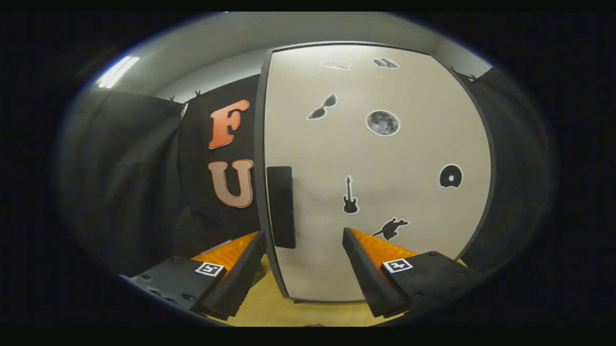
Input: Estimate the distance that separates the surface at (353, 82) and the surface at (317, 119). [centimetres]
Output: 11.0 centimetres.
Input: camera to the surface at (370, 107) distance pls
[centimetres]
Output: 25.4 centimetres.
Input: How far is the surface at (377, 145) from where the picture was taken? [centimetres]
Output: 25.2 centimetres.
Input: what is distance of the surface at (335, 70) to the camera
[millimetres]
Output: 269 millimetres.
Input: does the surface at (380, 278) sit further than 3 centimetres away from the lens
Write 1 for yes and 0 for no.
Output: 1
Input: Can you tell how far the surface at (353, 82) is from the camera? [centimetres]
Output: 26.0 centimetres.
